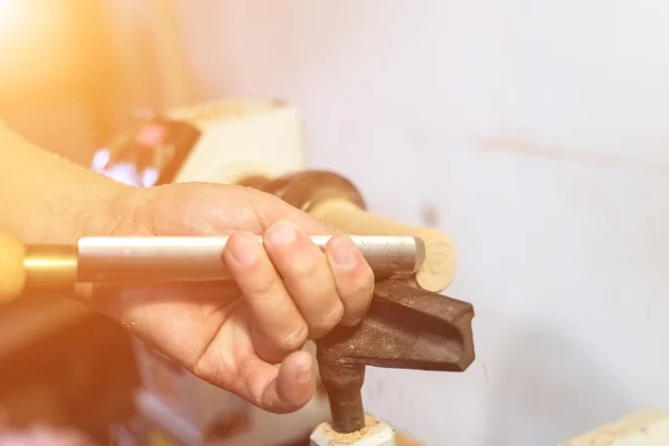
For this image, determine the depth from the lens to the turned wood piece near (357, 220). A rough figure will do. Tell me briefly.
About 0.57m from the camera.
